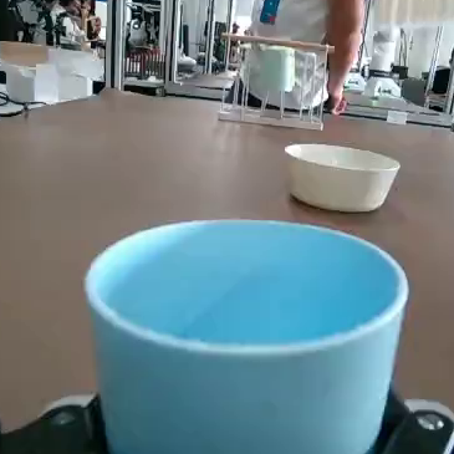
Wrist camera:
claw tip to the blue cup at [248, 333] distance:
2 cm
